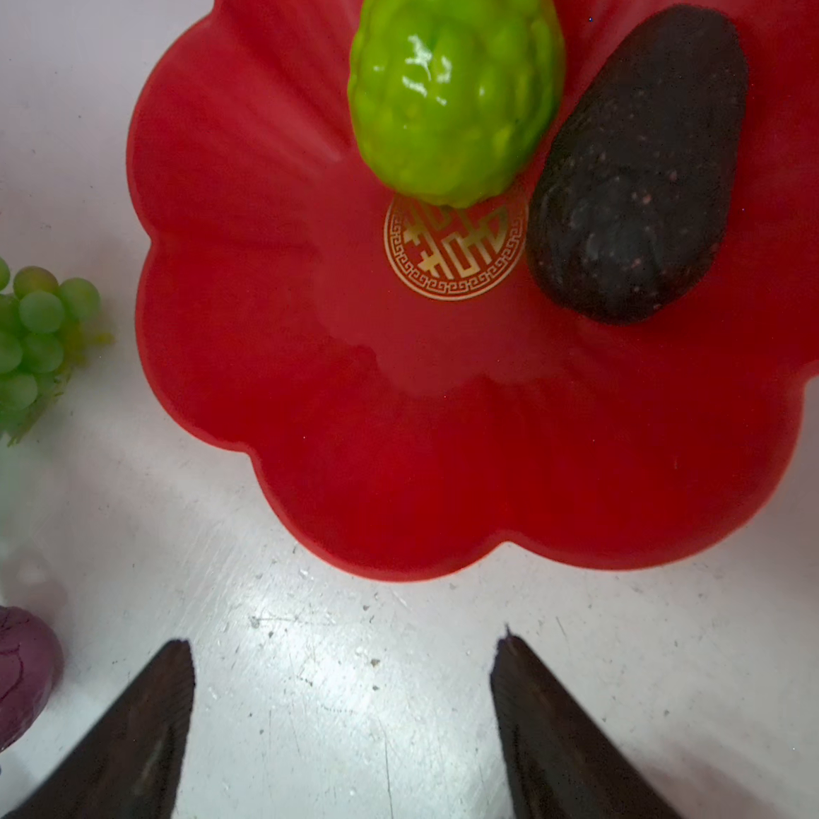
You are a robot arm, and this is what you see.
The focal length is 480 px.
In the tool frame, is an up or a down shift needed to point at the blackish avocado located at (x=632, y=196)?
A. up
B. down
A
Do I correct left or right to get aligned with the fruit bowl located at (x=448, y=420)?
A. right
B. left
A
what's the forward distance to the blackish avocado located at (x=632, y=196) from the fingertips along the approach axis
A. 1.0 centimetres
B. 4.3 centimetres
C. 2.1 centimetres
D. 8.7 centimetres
D
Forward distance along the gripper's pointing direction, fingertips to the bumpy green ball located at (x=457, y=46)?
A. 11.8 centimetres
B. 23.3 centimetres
A
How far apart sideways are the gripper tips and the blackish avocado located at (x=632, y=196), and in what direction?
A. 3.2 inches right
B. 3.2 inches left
A
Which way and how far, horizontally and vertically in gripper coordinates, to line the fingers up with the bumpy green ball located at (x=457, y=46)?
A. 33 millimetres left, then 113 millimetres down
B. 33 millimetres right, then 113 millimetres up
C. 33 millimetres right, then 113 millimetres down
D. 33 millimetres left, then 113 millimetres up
B
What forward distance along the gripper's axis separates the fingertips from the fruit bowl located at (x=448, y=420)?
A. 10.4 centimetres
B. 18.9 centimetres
A
